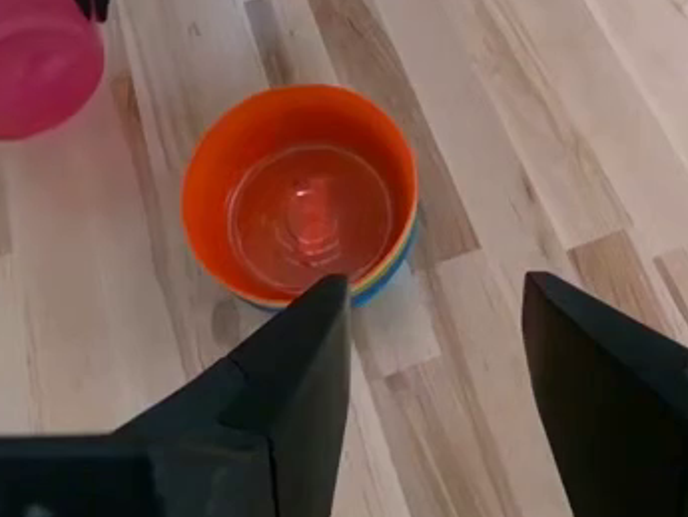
* **the orange bowl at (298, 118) side-to-side offset from the jaws (cm; positive means right):** -5.6
* **remaining stroke from the jaw tips to the orange bowl (cm):** 24.2
